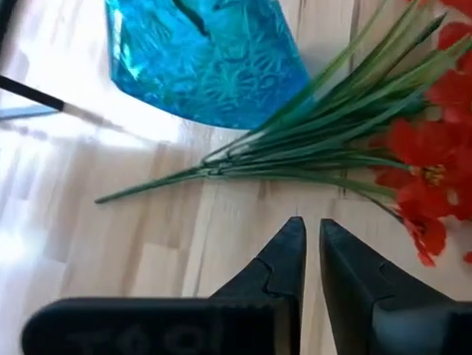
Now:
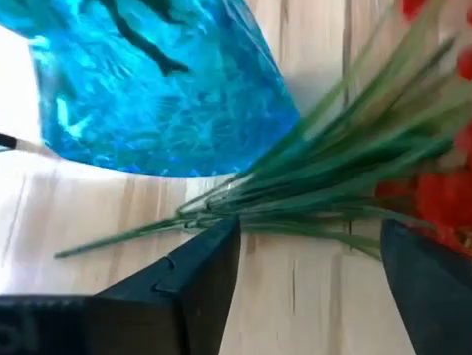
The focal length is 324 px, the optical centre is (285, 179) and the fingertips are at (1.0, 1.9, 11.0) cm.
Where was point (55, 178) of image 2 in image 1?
[97, 138]
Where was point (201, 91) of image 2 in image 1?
[230, 47]
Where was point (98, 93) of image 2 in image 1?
[148, 49]
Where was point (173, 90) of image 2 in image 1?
[207, 44]
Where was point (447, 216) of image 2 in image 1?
[416, 158]
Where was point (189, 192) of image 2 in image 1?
[213, 144]
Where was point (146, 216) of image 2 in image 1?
[176, 164]
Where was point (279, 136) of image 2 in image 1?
[290, 95]
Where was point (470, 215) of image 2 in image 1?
[434, 157]
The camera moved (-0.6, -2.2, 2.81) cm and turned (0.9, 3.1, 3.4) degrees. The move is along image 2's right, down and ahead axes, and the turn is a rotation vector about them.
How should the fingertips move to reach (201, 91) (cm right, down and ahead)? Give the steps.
Same point in image 1: (230, 47)
Lens distortion: small
With the camera's turn undone = (230, 47) rotated by (-0.9, -3.1, -3.4) degrees = (205, 55)
Disparity in y = 55 - 91 = -36 px
Pixels from centre = 55 - 179 = -124 px
Depth = (focal length * move down - pixels from centre * move ahead) / disparity = (324 * (-2.2) - (-124) * 2.81) / (-36) = (-712.8 - (-348.44)) / (-36) = -364.36 / (-36) = 10.1 cm
Right of the camera = (x - centre x) * depth / focal length = (201 - 285) * 10.1 / 324 = -2.6 cm
Down from the camera = (y - centre y) * depth / focal length = (91 - 179) * 10.1 / 324 = -2.7 cm
From the fingertips = (right, down, depth) - fingertips = (-2.6, -2.7, 10.1) - (1.0, 1.9, 11.0) = (-3.6, -4.6, -0.9) cm
Between the fingers? no
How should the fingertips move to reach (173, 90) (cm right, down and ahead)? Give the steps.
Same point in image 1: (207, 44)
Lens distortion: small
With the camera's turn undone = (207, 44) rotated by (-0.9, -3.1, -3.4) degrees = (181, 53)
Disparity in y = 53 - 90 = -37 px
Pixels from centre = 53 - 179 = -126 px
Depth = (focal length * move down - pixels from centre * move ahead) / disparity = (324 * (-2.2) - (-126) * 2.81) / (-37) = (-712.8 - (-354.06)) / (-37) = -358.74 / (-37) = 9.7 cm
Right of the camera = (x - centre x) * depth / focal length = (173 - 285) * 9.7 / 324 = -3.4 cm
Down from the camera = (y - centre y) * depth / focal length = (90 - 179) * 9.7 / 324 = -2.7 cm
From the fingertips = (right, down, depth) - fingertips = (-3.4, -2.7, 9.7) - (1.0, 1.9, 11.0) = (-4.4, -4.6, -1.3) cm
Between the fingers? no
